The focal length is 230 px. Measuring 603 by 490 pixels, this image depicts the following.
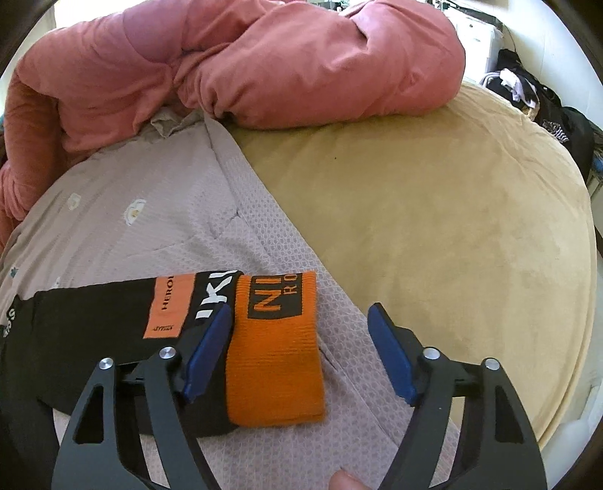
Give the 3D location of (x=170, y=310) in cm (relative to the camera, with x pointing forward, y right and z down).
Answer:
(13.6, -8.7, 4.2)

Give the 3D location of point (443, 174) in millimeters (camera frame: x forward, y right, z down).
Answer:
(200, 151, -77)

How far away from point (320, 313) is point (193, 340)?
0.076 meters

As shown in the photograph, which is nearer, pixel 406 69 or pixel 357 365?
pixel 357 365

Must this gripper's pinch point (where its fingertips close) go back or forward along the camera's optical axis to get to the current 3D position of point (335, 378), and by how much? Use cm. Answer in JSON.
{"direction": "back", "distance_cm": 2.2}

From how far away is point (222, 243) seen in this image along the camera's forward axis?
16.3cm

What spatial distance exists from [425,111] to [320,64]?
194 mm

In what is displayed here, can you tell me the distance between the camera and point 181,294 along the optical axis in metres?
0.141

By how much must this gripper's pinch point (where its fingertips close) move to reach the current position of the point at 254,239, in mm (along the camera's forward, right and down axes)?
(35, -33, -43)

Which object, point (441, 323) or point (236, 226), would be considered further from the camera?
point (236, 226)

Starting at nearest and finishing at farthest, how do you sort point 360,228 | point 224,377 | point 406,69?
point 224,377 < point 360,228 < point 406,69

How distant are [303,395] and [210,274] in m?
0.096

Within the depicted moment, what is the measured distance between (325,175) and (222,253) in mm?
117

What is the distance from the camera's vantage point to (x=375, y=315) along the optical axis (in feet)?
0.337

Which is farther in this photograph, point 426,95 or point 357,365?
point 426,95

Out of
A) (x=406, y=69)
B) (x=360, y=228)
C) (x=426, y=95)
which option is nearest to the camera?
(x=360, y=228)

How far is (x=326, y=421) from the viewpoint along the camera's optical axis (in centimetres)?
9.4

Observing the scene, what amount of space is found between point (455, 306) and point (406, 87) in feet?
0.850

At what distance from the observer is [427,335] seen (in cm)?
11.8

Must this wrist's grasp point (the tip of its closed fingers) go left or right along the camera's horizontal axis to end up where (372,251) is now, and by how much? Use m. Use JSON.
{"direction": "right", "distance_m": 0.050}

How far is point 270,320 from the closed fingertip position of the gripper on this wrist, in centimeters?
2.3

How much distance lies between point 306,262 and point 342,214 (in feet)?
0.172

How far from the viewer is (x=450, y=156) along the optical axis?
0.218 meters

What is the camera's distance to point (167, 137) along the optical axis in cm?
31.4

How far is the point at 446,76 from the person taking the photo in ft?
0.702

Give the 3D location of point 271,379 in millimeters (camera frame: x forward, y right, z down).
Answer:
(96, -13, 62)

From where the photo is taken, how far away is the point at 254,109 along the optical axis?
22.8 cm
